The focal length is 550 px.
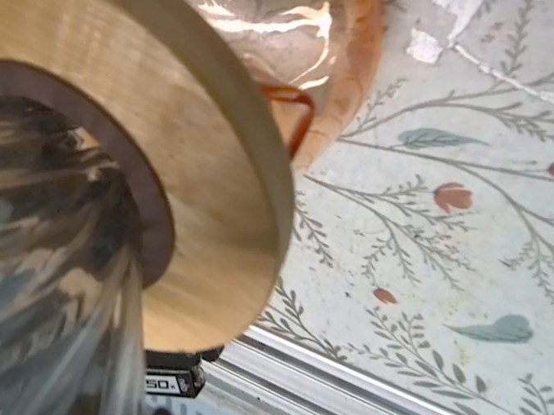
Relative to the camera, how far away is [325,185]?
222mm

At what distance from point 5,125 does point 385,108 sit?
13.3 centimetres

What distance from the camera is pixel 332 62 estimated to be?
6.75 inches

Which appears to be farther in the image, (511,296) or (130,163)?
(511,296)

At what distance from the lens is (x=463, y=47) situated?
0.174 meters

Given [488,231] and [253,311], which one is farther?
[488,231]

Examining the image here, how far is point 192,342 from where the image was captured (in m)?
0.125

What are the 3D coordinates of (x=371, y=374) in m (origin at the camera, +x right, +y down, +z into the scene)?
(0.039, 0.070, 0.287)

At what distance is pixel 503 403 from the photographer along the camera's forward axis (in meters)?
0.266

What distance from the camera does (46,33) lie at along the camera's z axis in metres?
0.086

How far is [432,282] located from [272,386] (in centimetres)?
12.5

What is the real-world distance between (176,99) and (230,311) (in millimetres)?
46

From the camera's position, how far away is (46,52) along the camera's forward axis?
0.088m

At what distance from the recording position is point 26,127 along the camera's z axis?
0.094 m

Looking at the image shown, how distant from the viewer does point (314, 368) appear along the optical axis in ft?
0.986

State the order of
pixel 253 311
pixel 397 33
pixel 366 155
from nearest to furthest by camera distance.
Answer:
pixel 253 311, pixel 397 33, pixel 366 155

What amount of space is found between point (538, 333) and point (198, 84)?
190 millimetres

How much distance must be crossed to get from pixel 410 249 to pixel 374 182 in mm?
30

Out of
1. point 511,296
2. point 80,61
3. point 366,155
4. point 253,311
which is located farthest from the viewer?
point 511,296

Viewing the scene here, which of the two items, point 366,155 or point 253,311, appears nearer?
point 253,311

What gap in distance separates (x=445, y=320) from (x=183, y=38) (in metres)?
0.190

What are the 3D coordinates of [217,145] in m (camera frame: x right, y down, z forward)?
(-0.010, -0.010, 0.091)

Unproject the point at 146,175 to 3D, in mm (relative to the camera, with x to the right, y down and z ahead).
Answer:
(-24, -5, 98)
